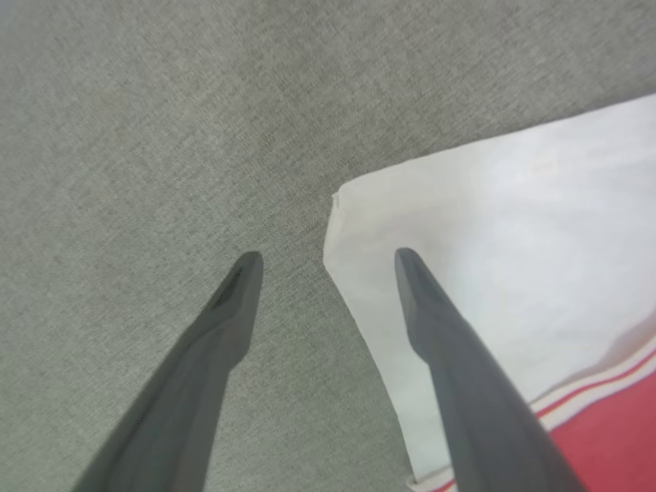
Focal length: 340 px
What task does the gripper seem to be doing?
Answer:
It seems to be handling a piece of fabric, perhaps to grasp or fold it.
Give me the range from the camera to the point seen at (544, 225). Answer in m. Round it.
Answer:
0.12
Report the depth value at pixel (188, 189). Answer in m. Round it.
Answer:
0.13
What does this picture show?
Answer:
Two dark gripper fingers are over a grey textured surface, where a piece of white fabric with a red section and red-and-white striped trim lies at the right.
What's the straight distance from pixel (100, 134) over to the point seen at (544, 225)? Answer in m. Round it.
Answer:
0.18
